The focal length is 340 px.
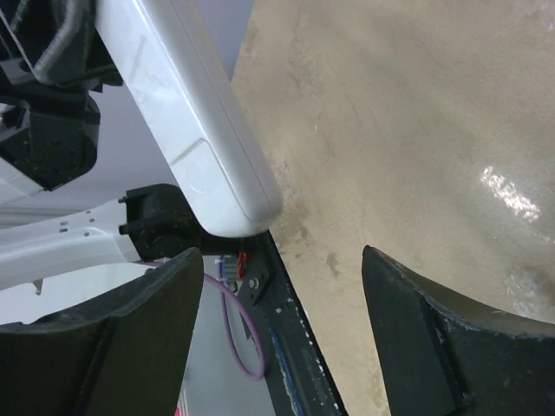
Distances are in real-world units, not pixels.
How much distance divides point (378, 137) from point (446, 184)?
7.3cm

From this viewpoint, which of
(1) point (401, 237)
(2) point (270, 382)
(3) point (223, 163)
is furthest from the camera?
(2) point (270, 382)

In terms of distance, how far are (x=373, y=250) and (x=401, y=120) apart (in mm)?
144

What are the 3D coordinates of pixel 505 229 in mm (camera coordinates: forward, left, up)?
(179, -117, -8)

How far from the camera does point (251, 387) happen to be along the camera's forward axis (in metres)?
0.432

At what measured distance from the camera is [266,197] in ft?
0.352

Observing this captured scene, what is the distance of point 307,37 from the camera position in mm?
362

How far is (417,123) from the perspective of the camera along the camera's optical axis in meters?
0.231

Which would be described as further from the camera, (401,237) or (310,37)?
(310,37)

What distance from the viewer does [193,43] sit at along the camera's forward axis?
3.94 inches

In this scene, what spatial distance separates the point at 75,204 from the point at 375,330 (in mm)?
715

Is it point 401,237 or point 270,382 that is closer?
point 401,237

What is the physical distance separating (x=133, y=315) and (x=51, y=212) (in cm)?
70.3

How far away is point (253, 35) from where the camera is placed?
49.5cm

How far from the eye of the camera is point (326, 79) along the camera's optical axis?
1.074ft

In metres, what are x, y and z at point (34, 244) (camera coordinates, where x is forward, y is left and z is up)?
(0.354, 0.263, -0.033)

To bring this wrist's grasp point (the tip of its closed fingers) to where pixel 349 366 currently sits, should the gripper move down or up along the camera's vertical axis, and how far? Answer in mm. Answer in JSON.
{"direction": "down", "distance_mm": 109}

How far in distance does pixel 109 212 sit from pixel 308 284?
0.236m

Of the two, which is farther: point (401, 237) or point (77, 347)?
point (401, 237)

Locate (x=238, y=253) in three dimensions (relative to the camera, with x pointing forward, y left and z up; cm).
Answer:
(45.6, 6.2, -5.4)

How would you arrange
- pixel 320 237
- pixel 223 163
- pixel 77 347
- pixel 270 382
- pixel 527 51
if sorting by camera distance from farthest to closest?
pixel 270 382
pixel 320 237
pixel 527 51
pixel 223 163
pixel 77 347

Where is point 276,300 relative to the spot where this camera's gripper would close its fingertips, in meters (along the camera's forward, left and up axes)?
(0.241, 0.008, -0.082)

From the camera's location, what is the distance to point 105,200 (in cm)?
69.8

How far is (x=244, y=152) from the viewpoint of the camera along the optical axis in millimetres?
105

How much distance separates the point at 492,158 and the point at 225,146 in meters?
0.156

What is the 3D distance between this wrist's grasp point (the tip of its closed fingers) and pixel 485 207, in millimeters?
121

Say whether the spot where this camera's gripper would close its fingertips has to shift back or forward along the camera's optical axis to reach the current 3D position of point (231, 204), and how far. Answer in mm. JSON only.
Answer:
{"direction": "back", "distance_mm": 41}
